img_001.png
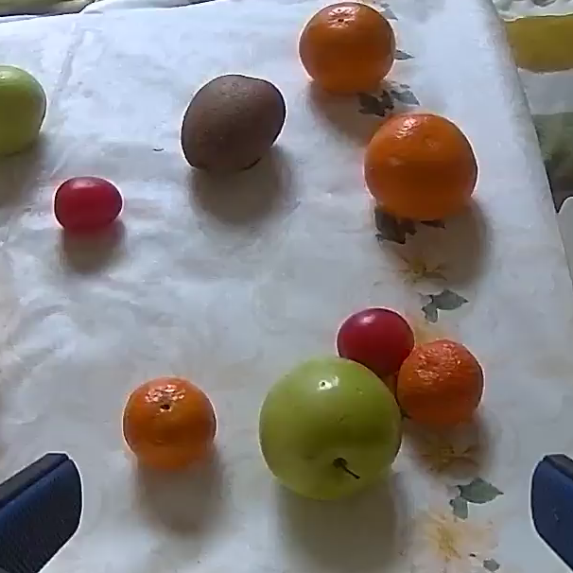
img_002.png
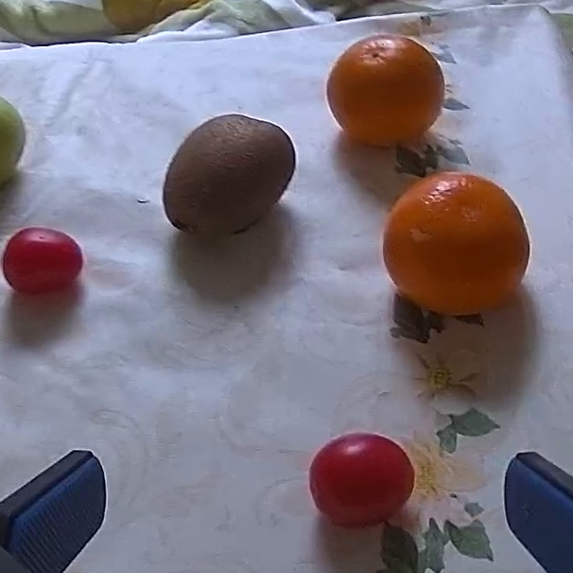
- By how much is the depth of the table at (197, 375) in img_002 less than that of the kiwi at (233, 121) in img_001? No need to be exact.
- 91mm
